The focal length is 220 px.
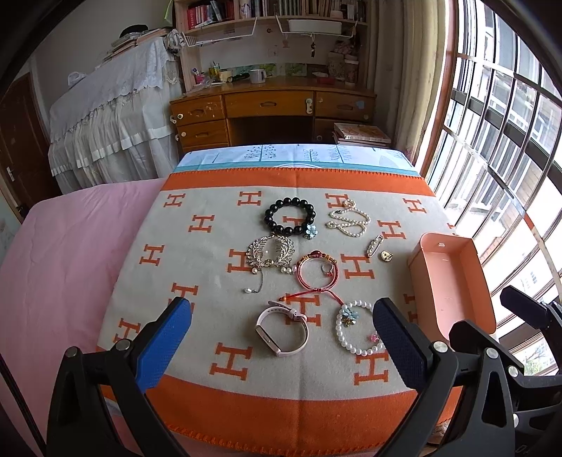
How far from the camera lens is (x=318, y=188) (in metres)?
0.432

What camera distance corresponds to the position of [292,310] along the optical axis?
0.254 metres

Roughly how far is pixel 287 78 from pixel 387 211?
1.296m

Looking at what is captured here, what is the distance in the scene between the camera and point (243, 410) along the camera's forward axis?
0.188 meters

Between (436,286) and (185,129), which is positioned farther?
(185,129)

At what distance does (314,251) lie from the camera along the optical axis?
31.9 cm

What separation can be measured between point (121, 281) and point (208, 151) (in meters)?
0.438

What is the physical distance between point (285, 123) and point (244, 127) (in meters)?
0.275

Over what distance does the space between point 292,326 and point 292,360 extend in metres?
0.045

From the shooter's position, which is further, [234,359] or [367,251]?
[367,251]

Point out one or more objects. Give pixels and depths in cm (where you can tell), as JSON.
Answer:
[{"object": "blanket", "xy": [218, 281], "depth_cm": 30.3}, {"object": "silver leaf brooch", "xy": [270, 255], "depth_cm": 32.9}, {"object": "black bead bracelet", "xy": [290, 216]}, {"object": "pink watch", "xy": [281, 330], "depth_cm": 25.4}]

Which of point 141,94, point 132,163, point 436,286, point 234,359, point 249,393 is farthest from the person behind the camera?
point 132,163

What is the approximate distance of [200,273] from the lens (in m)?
0.312

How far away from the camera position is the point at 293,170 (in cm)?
47.9

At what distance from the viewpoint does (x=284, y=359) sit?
23.0 cm

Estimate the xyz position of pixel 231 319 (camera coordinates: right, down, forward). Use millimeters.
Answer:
(-64, 106, 266)

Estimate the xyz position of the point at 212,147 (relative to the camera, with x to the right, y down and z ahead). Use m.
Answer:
(-0.420, -0.567, 1.217)

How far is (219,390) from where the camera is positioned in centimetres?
20.3
